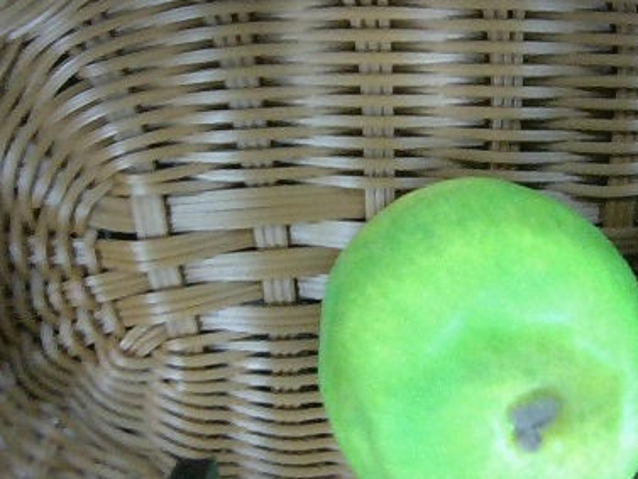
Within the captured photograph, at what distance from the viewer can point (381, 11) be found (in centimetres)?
19.4

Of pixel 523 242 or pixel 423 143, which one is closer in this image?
pixel 523 242

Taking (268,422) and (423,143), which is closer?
(423,143)

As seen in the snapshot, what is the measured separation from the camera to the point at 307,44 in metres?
0.199

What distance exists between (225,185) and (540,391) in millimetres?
102

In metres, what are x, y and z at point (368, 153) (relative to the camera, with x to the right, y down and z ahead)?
(0.013, -0.023, 0.209)

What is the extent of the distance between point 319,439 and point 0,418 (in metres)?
0.089

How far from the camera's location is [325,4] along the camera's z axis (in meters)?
0.197

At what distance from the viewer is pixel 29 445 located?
0.236 metres

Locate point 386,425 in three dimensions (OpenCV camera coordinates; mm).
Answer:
(14, 37, 160)

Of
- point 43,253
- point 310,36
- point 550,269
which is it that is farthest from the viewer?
point 43,253

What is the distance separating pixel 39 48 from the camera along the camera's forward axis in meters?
0.203

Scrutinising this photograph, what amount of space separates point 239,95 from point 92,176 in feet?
0.151

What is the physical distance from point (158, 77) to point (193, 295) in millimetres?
61

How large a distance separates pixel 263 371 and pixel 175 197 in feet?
0.186

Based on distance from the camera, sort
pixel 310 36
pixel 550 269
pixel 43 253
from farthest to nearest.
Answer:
pixel 43 253 → pixel 310 36 → pixel 550 269

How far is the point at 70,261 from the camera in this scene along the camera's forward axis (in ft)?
0.734

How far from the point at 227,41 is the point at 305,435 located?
0.116 meters

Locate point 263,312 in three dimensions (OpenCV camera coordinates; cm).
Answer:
(-1.5, 2.0, 22.4)

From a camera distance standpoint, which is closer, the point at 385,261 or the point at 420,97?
the point at 385,261

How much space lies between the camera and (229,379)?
0.233 meters

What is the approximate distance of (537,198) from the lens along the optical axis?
0.578 feet

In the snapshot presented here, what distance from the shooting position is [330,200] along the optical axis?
0.697 ft
